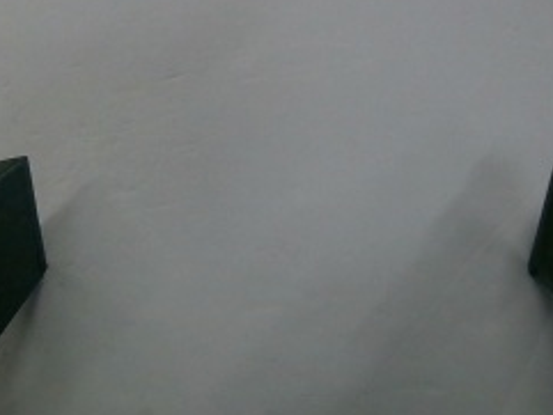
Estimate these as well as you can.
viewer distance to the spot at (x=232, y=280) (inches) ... 3.8
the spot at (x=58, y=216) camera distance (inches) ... 3.9
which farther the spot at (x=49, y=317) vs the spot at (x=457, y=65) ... spot at (x=457, y=65)
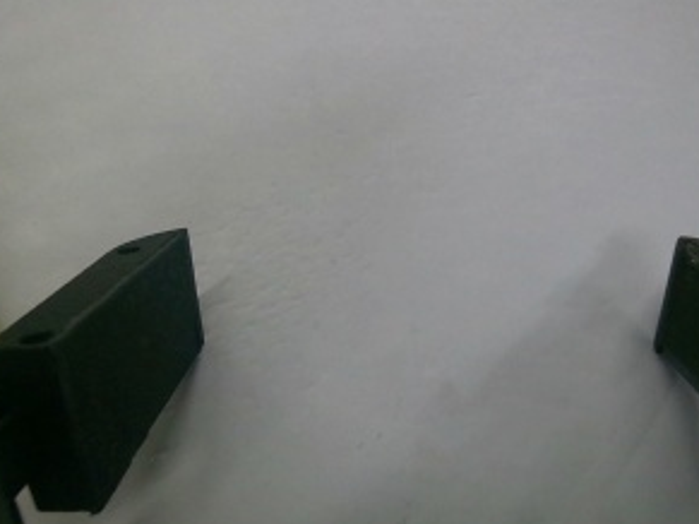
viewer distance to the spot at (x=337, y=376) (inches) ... 3.9
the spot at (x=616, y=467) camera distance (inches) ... 3.5
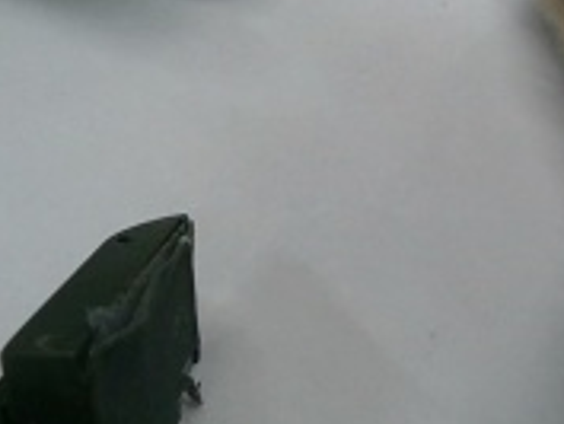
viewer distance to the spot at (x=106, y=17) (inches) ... 6.0
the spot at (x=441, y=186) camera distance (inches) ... 4.9
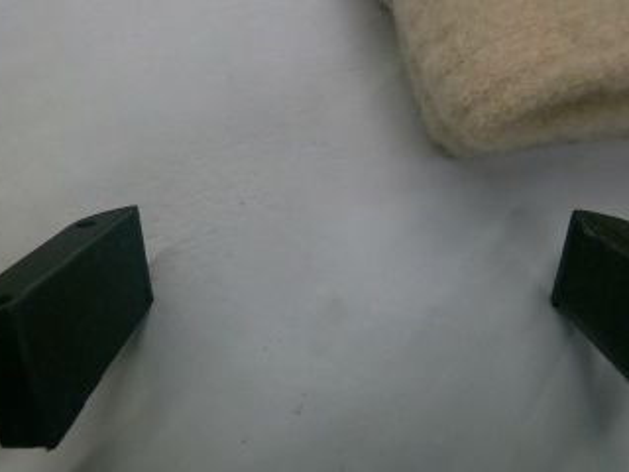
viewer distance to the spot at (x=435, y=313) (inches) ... 3.8
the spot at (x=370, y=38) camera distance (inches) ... 5.2
